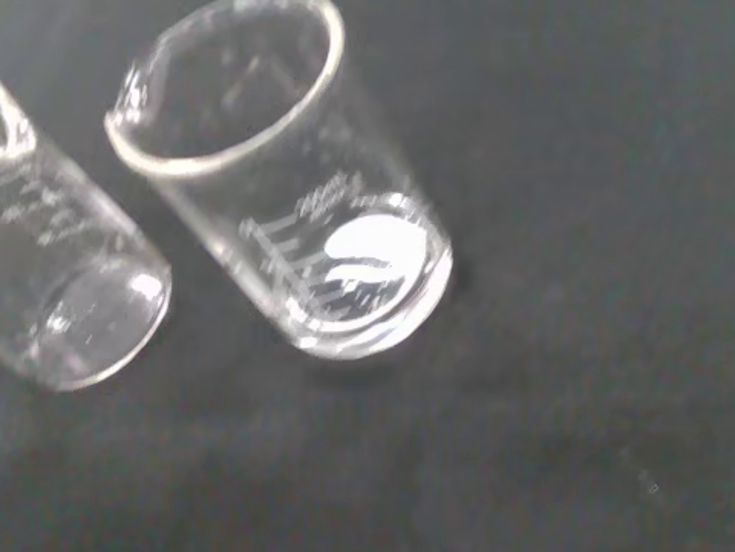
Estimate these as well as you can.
Say the depth of the surface at x=426, y=256. (Unit: metres) Roughly is fine. Just the number. 0.29
Say the depth of the surface at x=75, y=147. (Unit: metres) Roughly is fine. Just the number. 0.43
Say the depth of the surface at x=193, y=69. (Unit: metres) Roughly is fine. Just the number. 0.27
